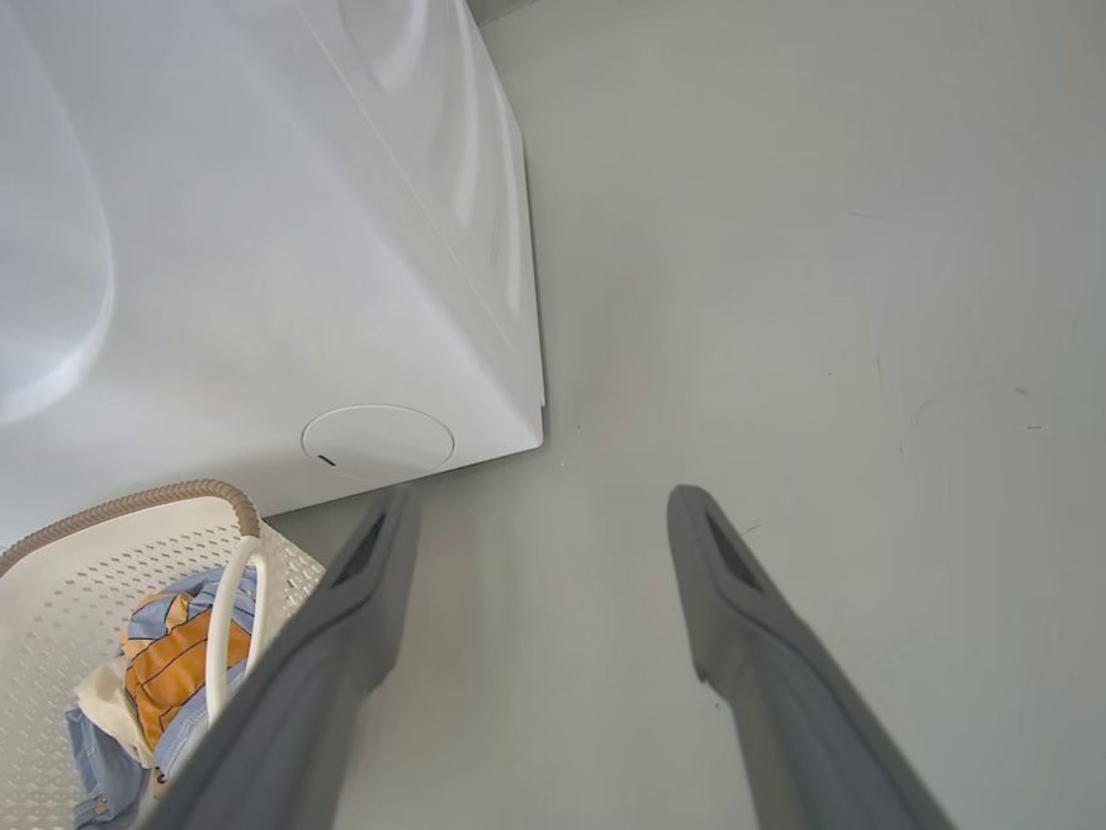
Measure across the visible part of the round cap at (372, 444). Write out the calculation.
Physical span: about 10.8 cm
Edge pixels: (302, 444), (453, 444)
Span in the image = 453 - 302 = 151 px
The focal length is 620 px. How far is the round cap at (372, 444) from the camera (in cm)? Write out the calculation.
Depth = focal length * physical span / span in the image = 620 * 10.8 / 151 = 44.3 cm
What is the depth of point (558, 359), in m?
0.52
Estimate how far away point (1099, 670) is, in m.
0.30
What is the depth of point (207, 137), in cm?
25.0
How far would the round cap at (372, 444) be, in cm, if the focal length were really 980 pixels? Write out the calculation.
Depth = focal length * physical span / span in the image = 980 * 10.8 / 151 = 70.1 cm
